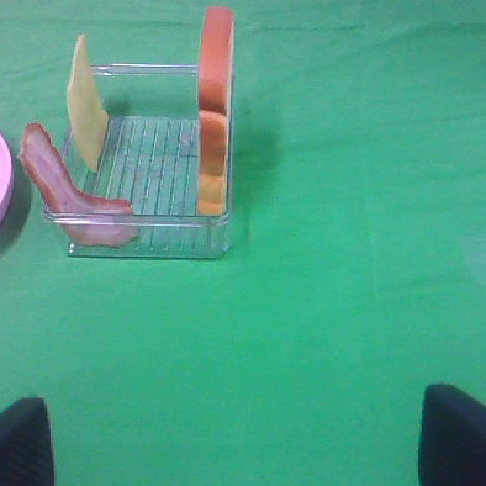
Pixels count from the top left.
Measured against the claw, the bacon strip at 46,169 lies left.
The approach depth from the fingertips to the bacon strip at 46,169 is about 33.6 centimeters.
